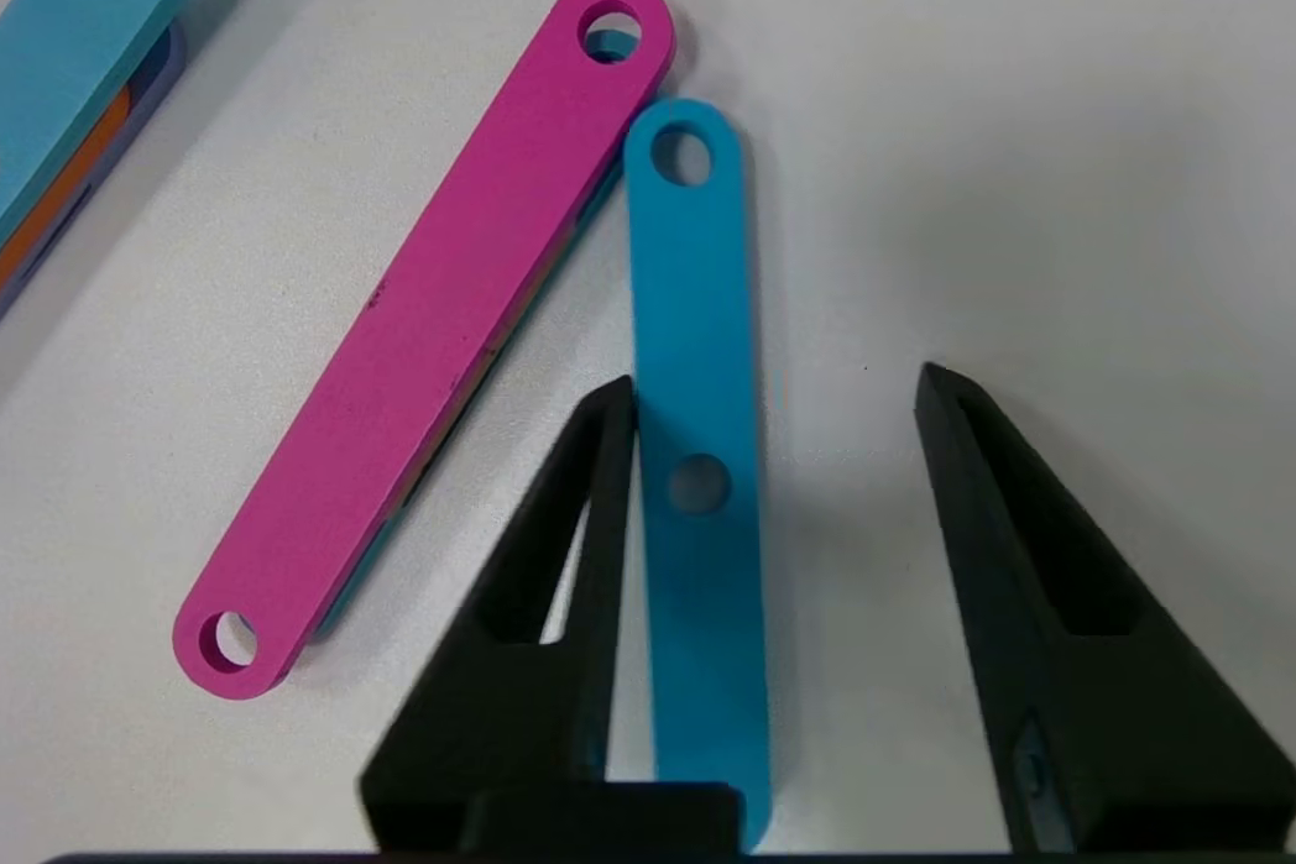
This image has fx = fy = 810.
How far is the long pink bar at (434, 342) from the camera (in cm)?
12.2
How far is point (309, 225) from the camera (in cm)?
13.5
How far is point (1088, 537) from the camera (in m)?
0.100
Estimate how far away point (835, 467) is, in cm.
13.0
